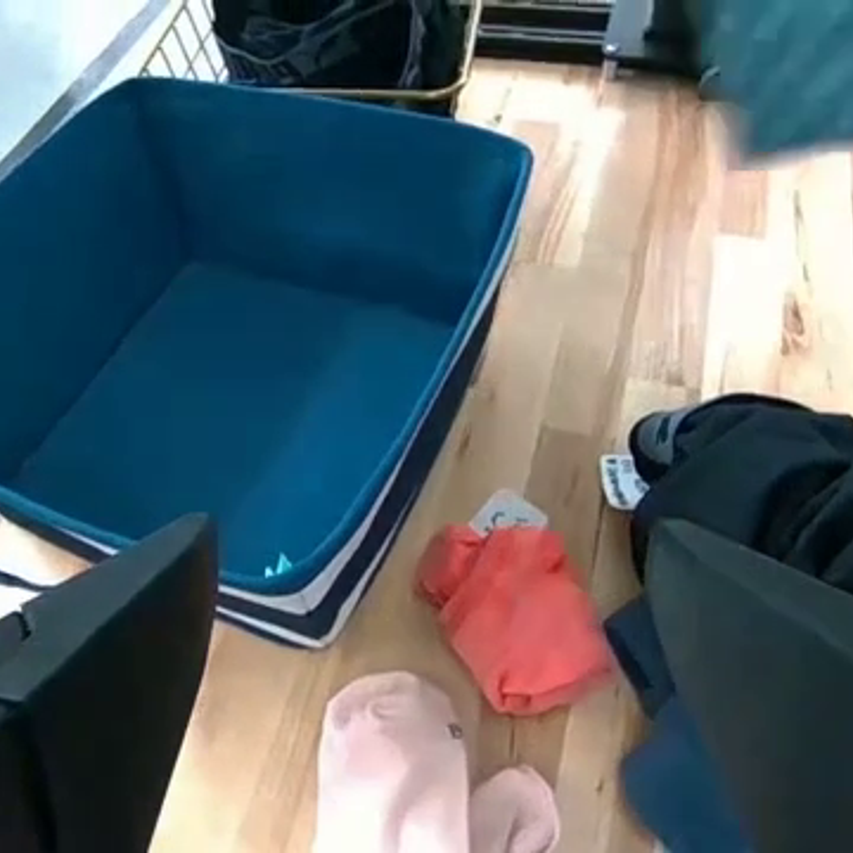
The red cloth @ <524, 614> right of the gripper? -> yes
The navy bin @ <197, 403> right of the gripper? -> no
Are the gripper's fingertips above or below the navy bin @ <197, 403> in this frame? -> below
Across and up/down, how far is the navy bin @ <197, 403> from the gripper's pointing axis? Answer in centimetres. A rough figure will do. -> 12 left and 10 down
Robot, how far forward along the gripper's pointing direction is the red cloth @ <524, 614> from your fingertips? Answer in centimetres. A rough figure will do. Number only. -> 21
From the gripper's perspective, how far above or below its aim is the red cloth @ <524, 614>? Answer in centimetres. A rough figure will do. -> 15 down
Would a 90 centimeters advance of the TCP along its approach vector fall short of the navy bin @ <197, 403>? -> no
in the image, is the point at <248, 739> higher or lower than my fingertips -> lower
